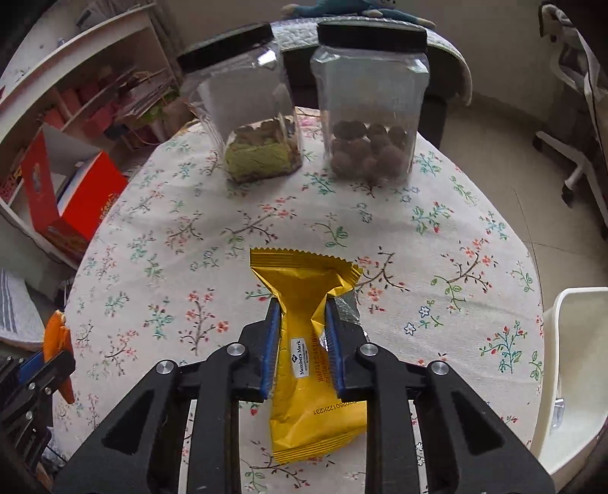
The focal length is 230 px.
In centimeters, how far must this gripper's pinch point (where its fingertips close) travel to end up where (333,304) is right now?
2.5

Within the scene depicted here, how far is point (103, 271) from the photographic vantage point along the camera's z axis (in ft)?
0.788

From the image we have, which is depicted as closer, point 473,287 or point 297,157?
point 473,287

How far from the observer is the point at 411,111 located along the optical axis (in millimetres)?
172

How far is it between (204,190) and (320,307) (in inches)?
8.98

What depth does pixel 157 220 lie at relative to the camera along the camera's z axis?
0.262 metres

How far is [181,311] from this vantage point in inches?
7.70

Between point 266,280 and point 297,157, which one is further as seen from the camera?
point 297,157

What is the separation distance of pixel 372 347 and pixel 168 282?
8.49 inches

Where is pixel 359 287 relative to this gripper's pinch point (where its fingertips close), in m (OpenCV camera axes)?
(0.043, -0.005, 0.055)

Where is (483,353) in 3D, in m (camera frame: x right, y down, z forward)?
(0.146, 0.085, 0.135)

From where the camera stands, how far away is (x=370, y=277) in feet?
0.610

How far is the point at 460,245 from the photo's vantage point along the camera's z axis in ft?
0.606

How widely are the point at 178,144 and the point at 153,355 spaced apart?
1.117 ft

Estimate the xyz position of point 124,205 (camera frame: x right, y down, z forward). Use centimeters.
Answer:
(-30.4, -7.4, 30.7)

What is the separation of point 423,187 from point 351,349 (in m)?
0.205

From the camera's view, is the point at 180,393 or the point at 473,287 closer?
the point at 180,393

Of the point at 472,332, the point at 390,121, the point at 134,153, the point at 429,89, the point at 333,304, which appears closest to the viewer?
the point at 333,304

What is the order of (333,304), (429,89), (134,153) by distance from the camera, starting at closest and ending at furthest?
(333,304) → (429,89) → (134,153)

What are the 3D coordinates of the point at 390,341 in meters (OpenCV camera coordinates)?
(0.065, 0.070, 0.158)

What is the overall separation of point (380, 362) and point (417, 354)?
0.349 ft

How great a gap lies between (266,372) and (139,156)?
133.1cm

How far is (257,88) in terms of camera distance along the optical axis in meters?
0.177

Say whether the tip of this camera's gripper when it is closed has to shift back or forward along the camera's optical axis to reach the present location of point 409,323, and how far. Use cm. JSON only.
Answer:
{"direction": "forward", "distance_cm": 3.3}

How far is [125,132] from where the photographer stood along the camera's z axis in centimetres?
85.5

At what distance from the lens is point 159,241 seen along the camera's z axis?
0.243 metres

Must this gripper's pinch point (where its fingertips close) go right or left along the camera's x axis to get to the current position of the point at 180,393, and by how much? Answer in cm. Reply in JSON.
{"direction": "left", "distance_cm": 4.4}
